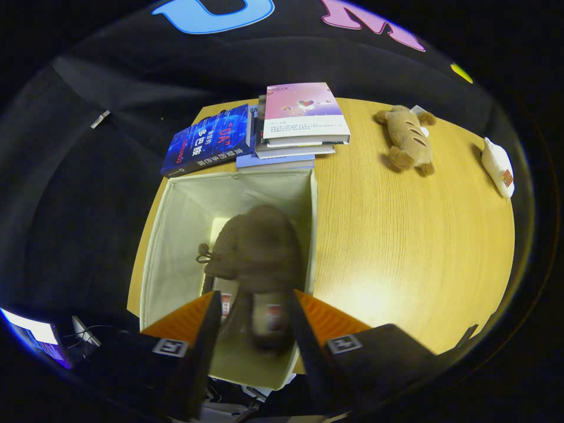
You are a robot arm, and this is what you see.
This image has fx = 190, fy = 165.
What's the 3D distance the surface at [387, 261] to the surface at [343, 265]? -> Around 8.6 cm
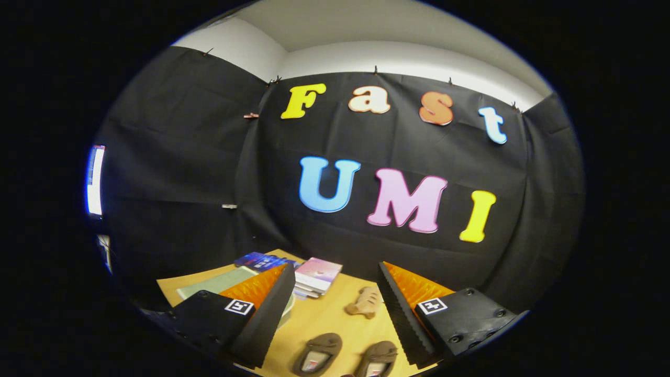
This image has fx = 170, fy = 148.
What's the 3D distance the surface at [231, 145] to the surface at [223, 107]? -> Around 35.9 cm
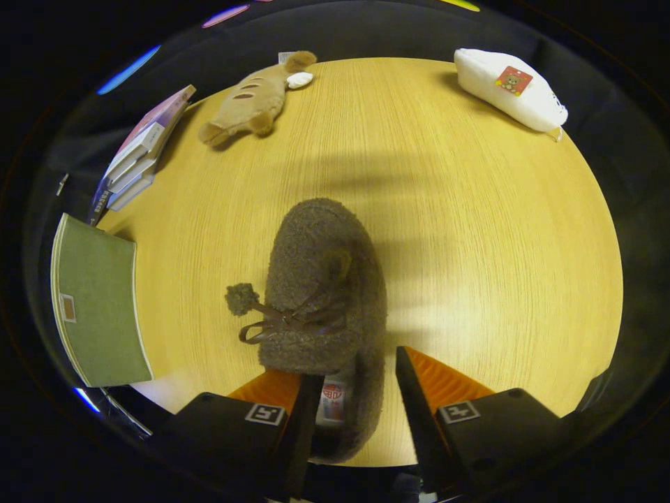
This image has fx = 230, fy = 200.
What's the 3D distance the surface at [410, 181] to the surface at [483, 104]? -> Around 21.8 cm
